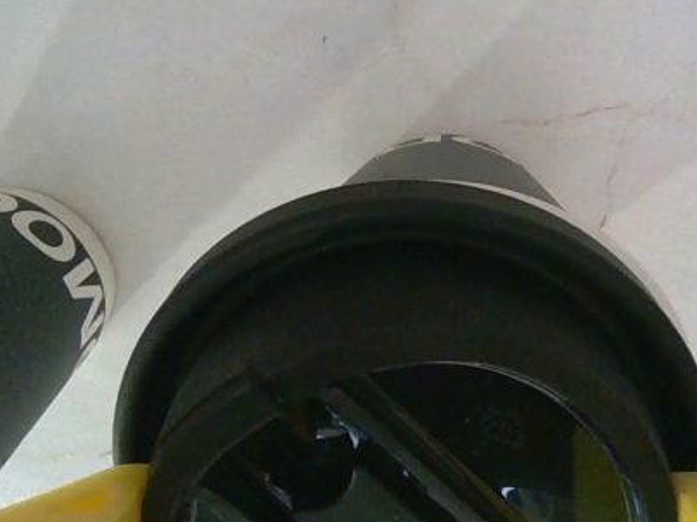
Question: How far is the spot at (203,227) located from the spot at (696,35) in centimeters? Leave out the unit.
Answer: 15.7

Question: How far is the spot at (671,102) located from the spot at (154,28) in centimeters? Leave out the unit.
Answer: 15.1

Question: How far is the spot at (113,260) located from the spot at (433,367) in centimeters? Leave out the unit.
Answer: 17.6

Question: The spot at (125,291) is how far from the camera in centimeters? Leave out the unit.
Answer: 23.6

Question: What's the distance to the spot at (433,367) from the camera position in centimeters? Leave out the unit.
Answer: 8.0

